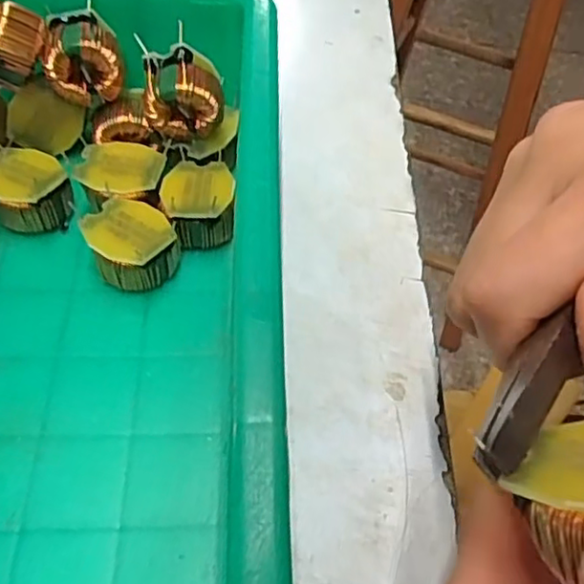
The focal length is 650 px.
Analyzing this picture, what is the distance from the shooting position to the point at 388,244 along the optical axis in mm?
251

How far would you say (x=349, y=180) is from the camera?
0.271 metres

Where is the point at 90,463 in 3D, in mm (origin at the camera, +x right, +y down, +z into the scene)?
(-59, 50, 188)

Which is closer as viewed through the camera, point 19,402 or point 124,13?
point 19,402

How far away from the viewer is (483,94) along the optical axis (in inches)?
62.60

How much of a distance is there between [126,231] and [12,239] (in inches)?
1.95

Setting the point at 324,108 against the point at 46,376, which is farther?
the point at 324,108

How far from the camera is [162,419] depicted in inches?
7.74

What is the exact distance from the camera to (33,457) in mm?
188

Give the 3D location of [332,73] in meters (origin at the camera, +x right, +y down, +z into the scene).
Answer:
(0.020, -0.107, 0.319)

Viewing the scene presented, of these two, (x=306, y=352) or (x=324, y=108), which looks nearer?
(x=306, y=352)

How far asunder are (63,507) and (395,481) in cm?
9.5

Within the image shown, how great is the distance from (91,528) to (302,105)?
8.02 inches

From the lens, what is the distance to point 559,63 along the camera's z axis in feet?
5.592

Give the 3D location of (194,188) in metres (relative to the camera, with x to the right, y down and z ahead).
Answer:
(-0.035, -0.037, 0.233)

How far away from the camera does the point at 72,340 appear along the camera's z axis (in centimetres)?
21.3

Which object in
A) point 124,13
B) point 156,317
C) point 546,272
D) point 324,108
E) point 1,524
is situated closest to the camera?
point 546,272

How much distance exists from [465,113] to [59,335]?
1547 millimetres

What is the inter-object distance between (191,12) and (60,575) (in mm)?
194

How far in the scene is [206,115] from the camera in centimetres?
23.4

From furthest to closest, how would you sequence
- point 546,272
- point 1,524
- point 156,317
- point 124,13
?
point 124,13, point 156,317, point 1,524, point 546,272

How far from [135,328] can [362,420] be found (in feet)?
0.267

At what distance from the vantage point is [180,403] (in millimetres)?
200
